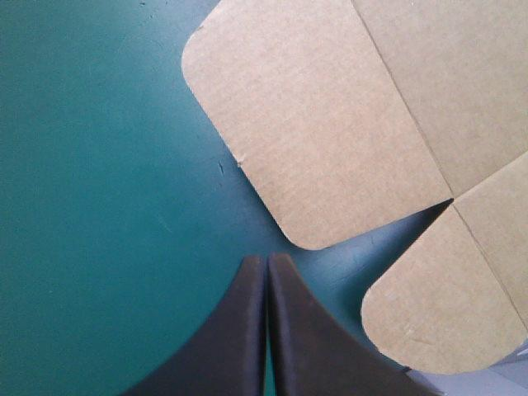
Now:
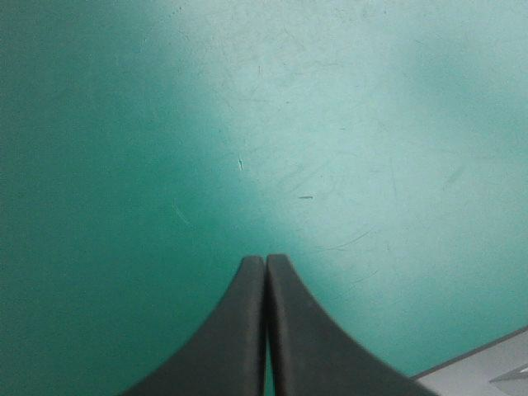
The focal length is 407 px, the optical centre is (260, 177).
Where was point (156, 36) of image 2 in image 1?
[130, 45]
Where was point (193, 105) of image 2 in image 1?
[170, 112]
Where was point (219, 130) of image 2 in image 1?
[198, 136]
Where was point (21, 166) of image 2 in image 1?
[0, 181]
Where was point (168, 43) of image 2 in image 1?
[143, 51]
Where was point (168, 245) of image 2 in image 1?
[151, 253]
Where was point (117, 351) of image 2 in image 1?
[104, 362]
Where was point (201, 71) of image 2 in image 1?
[177, 78]
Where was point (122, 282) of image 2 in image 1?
[106, 293]
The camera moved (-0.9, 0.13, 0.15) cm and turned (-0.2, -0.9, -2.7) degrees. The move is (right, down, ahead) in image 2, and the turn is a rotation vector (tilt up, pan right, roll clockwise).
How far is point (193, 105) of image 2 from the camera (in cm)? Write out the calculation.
Same point in image 1: (170, 112)
Lens distortion: small
With the camera's turn undone = (170, 112) rotated by (0.2, 0.9, 2.7) degrees = (180, 107)
Parallax in x = 180 − 193 = -13 px
Pixels from centre = 180 − 260 = -80 px
Depth = (focal length × move right − pixels from centre × move ahead) / parallax = (407 × (-0.9) − (-80) × 0.15) / (-13) = (-366.3 − (-12)) / (-13) = -354.3 / (-13) = 27.3 cm
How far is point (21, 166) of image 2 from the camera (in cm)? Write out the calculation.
Same point in image 1: (0, 181)
Lens distortion: small
With the camera's turn undone = (0, 181) rotated by (0.2, 0.9, 2.7) degrees = (9, 168)
Parallax in x = 9 − 21 = -12 px
Pixels from centre = 9 − 260 = -251 px
Depth = (focal length × move right − pixels from centre × move ahead) / parallax = (407 × (-0.9) − (-251) × 0.15) / (-12) = (-366.3 − (-37.65)) / (-12) = -328.65 / (-12) = 27.4 cm
